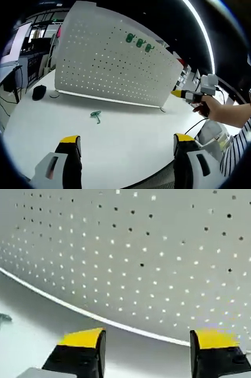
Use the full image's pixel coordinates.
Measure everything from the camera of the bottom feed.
Out of the point at 9,279 and the point at 242,202, closest to the camera is the point at 242,202.
The depth of the point at 211,214 is 20 centimeters.
The point at 35,358 sits deeper in the scene than the point at 128,201, by 4 centimeters.
A straight line from the point at 120,323 to the pegboard at 178,222 would be 23 centimeters long.
